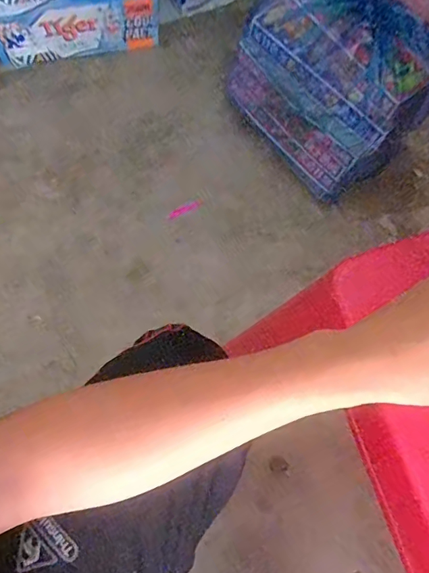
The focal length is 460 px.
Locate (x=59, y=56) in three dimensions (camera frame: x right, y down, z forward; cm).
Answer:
(-35.3, -51.1, 104.6)

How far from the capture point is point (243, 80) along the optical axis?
0.963 m

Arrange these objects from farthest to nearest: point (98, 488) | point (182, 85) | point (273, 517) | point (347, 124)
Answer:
point (182, 85) > point (347, 124) > point (273, 517) > point (98, 488)

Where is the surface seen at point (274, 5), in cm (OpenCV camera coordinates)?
(10.0, -49.2, 87.2)

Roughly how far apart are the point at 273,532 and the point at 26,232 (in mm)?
742

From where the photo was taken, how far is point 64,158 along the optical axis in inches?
39.45

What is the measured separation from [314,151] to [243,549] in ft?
2.398

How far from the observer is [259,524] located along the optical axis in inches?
30.34

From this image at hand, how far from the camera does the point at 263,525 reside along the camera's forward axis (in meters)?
0.771

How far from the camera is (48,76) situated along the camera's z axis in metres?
1.041

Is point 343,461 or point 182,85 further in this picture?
point 182,85

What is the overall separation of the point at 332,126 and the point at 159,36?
1.611 feet

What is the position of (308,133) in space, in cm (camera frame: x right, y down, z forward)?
(16.8, -27.8, 89.8)

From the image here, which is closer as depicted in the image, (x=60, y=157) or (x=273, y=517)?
(x=273, y=517)

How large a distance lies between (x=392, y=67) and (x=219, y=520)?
2.653 feet

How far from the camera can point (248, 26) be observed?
2.971 ft

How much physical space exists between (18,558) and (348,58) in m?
0.855

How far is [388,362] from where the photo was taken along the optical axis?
29.2cm

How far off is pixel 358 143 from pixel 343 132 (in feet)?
0.105

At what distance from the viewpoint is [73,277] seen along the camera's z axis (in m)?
0.894

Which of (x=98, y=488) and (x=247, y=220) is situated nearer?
(x=98, y=488)

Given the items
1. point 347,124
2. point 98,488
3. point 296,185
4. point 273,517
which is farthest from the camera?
point 296,185

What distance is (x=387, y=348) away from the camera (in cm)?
29.5
